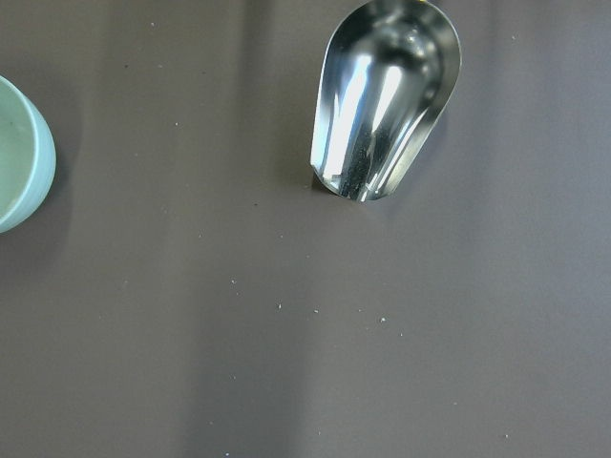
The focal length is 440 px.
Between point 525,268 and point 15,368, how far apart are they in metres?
0.415

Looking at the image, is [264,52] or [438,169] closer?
[438,169]

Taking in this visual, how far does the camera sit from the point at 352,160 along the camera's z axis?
33.4cm

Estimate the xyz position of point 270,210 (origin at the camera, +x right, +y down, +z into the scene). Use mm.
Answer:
(-29, -14, 354)

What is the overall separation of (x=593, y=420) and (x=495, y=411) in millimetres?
69

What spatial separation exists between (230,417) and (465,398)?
0.586ft

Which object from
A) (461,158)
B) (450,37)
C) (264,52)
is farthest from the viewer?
(264,52)

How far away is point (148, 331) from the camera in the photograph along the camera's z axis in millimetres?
356

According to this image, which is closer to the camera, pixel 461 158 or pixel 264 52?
pixel 461 158

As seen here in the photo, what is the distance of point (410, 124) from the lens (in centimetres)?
32.1

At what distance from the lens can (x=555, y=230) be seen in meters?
0.330

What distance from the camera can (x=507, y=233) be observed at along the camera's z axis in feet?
1.093

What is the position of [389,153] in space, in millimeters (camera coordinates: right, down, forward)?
(61, -55, 325)

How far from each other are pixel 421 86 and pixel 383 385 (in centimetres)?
22.4

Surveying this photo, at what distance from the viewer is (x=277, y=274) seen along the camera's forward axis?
349 millimetres

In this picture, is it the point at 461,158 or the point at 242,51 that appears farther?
the point at 242,51

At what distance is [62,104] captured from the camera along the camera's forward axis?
0.382 meters

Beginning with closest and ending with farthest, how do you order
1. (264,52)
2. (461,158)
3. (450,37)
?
(450,37), (461,158), (264,52)

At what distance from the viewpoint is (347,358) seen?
33.8 cm

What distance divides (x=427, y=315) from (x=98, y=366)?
265 mm

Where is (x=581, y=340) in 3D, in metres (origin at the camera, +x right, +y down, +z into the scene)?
(0.201, 0.082, 0.321)

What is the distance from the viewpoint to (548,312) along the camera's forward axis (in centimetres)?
32.5
